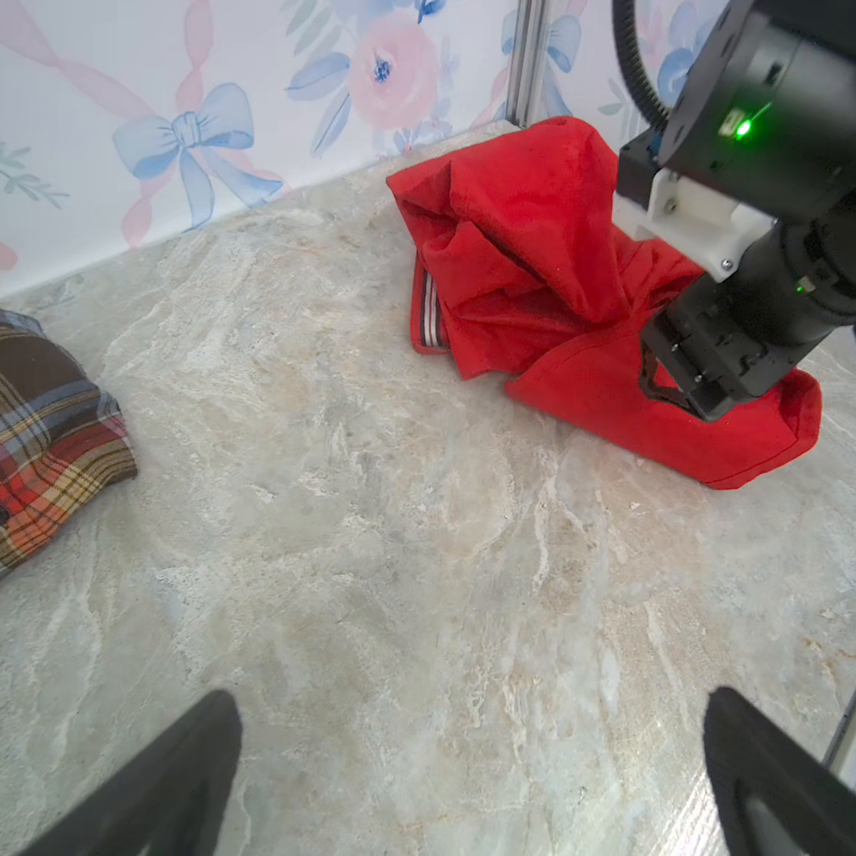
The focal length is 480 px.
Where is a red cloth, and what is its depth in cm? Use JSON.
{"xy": [551, 289], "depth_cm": 42.7}
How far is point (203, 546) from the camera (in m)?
0.340
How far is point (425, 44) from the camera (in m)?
0.630
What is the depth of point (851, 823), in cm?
6.2
